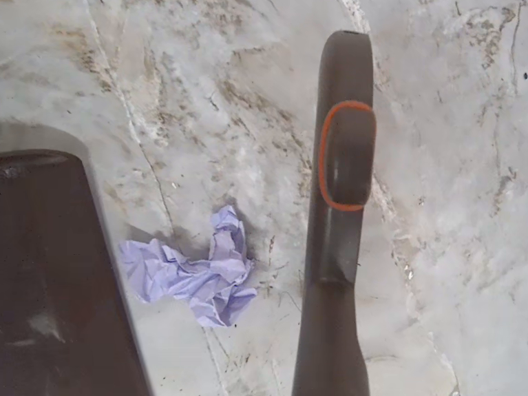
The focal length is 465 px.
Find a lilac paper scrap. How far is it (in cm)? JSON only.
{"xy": [192, 270], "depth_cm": 25.9}
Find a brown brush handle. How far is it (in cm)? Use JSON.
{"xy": [335, 287], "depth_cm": 14.7}
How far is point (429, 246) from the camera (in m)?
0.32
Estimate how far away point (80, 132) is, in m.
0.23
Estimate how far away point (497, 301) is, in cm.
34.4
